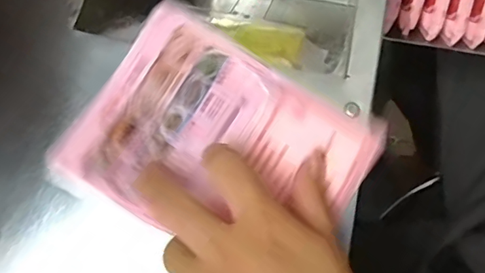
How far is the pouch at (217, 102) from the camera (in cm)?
28.9
